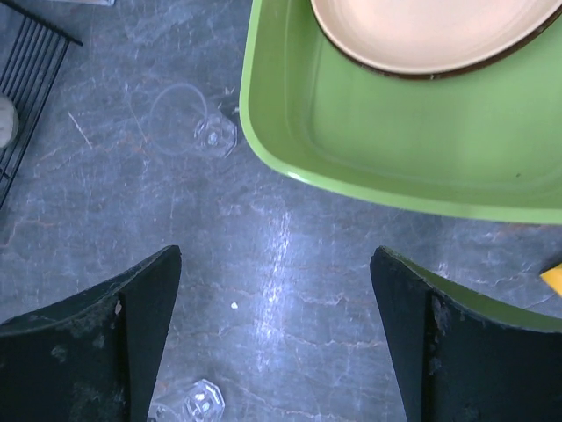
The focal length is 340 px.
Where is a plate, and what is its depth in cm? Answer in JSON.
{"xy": [418, 39], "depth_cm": 28.0}
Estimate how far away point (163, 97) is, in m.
0.40
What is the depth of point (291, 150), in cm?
29.5
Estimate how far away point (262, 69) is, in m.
0.28
